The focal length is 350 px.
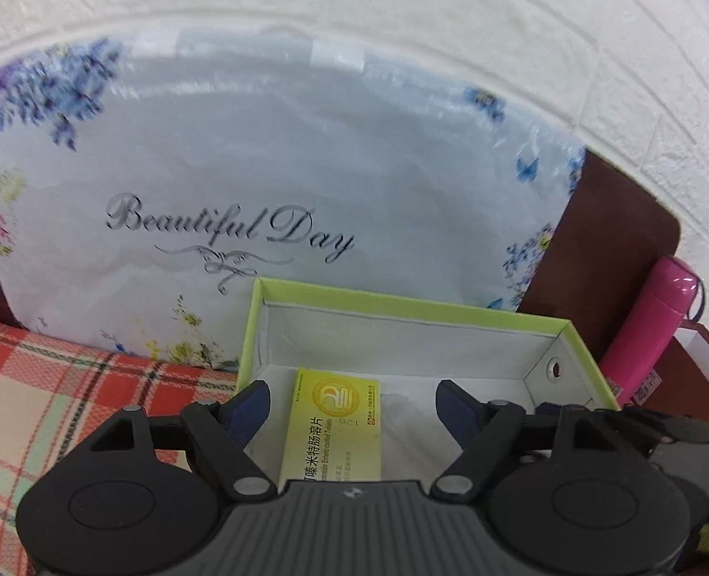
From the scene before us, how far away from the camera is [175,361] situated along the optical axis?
0.272 m

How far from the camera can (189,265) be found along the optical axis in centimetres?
22.1

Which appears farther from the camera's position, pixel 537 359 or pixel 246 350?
pixel 537 359

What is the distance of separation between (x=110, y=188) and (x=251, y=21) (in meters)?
0.137

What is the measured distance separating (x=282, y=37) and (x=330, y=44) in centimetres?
2.7

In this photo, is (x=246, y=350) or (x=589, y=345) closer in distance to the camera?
(x=246, y=350)

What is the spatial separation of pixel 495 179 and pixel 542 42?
4.55 inches

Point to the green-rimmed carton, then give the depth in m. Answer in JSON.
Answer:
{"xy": [404, 308], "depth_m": 0.249}

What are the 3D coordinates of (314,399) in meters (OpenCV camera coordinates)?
(-0.029, 0.081, 0.242)

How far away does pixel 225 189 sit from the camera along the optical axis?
7.61 inches

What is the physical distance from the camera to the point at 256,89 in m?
0.162

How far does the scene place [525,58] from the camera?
17.7 centimetres

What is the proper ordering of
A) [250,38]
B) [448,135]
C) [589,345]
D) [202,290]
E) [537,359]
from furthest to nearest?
[589,345] > [537,359] > [202,290] > [448,135] > [250,38]

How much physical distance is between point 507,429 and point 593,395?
0.224m

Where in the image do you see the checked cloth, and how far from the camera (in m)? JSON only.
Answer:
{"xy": [80, 396], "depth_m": 0.200}

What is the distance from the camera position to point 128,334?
250mm

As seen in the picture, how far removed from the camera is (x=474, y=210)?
0.717ft

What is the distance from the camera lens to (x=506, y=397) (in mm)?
306

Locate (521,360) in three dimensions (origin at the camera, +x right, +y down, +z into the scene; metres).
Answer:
(0.160, 0.068, 0.298)
